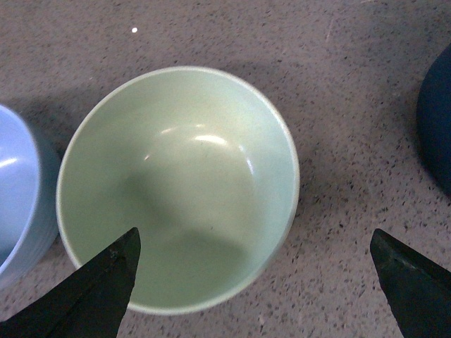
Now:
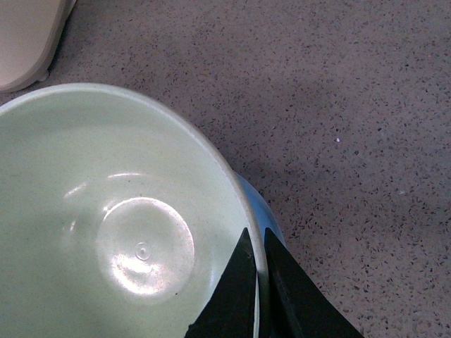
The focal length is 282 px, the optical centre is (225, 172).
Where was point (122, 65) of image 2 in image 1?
out of view
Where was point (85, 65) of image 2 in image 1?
out of view
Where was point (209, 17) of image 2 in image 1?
out of view
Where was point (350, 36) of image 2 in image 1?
out of view
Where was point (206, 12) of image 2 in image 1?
out of view
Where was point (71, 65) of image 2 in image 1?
out of view
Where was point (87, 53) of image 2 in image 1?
out of view
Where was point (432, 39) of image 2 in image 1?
out of view
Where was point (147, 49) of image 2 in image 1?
out of view
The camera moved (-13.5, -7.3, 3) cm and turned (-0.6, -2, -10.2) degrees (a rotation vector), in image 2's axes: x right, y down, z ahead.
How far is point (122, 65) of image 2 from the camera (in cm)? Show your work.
Match in image 1: out of view, so can't triangulate
Estimated depth ≈ 24.8 cm
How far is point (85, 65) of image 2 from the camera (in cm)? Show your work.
Match in image 1: out of view, so can't triangulate
Estimated depth ≈ 25.4 cm
